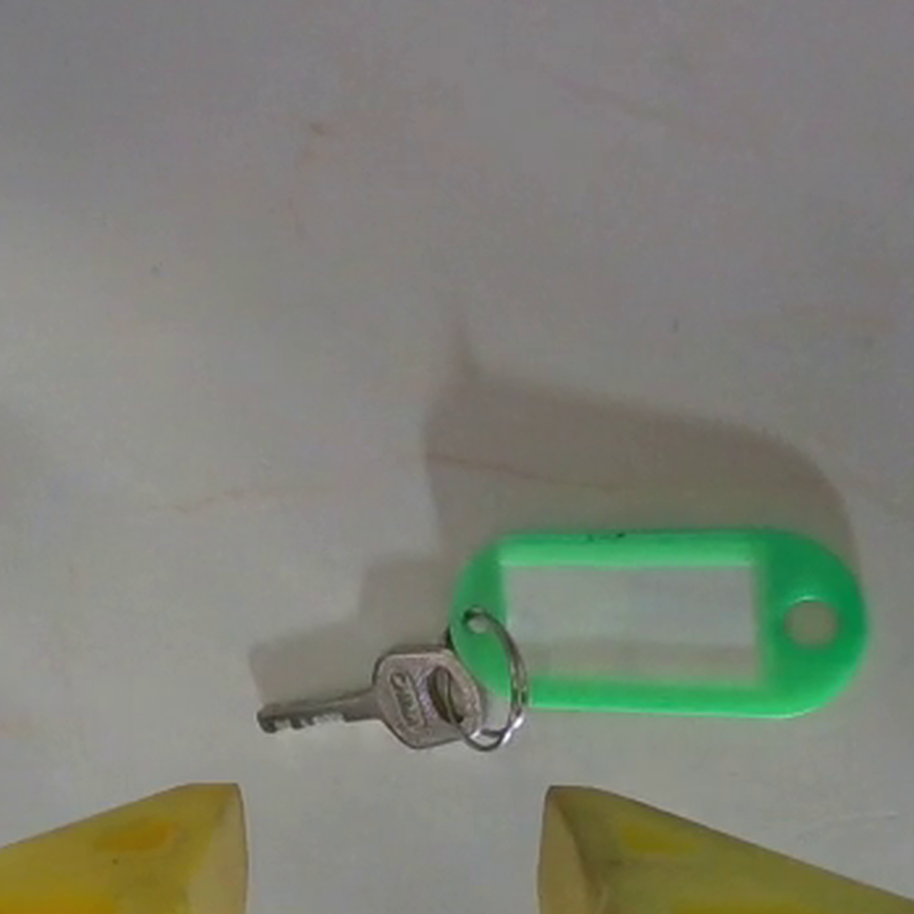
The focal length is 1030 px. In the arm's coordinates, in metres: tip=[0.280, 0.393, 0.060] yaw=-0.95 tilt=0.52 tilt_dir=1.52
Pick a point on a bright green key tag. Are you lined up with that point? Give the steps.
Bright green key tag: at (737, 621)
Where the gripper would land: (525, 685)
Gap right in the image ≈ 0.025 m
Gap up in the image ≈ 0.011 m
Image right, in the arm's axes = (cos(yaw), sin(yaw)) = (cos(-0.95), sin(-0.95)) = (0.582, -0.813)
Image up, in the arm's axes = (-sin(yaw), cos(yaw)) = (0.813, 0.582)
Move = gap right × image right + gap up × image up = 0.025 × (0.582, -0.813) + 0.011 × (0.813, 0.582) = (0.023, -0.014) m
Target = tip + move = (0.280, 0.393) + (0.023, -0.014) = (0.303, 0.379) m
Length of the move = √(0.023² + (-0.014)²) = 0.027 m
Lined up (within 0.02 m)? 0.027 ≥ 0.02, so no
